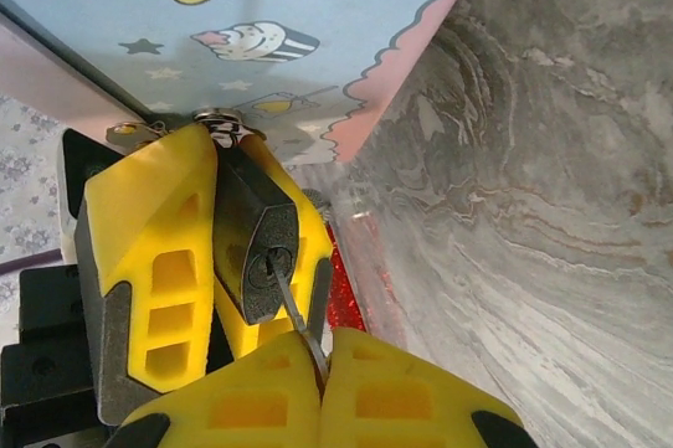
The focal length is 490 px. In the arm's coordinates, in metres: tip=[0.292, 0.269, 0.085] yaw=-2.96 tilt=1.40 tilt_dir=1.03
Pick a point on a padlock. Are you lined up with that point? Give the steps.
Padlock: pixel (253, 237)
Where the gripper would land, going straight down: (636, 263)
Gap right in the image ≈ -0.029 m
Gap up in the image ≈ -0.006 m (as if seen from straight overhead; perspective puts the point's pixel above the landing spot)
Image right, in the arm's axes = (cos(yaw), sin(yaw)) = (cos(-2.96), sin(-2.96)) = (-0.984, -0.181)
Image up, in the arm's axes = (-sin(yaw), cos(yaw)) = (0.181, -0.984)
Move = gap right × image right + gap up × image up = -0.029 × (-0.984, -0.181) + (-0.006) × (0.181, -0.984) = (0.027, 0.011) m
Goal = tip + move = (0.292, 0.269) + (0.027, 0.011) = (0.319, 0.280) m
Length of the move = √(0.027² + 0.011²) = 0.029 m
Lined up (within 0.02 m)? 0.029 ≥ 0.02, so no
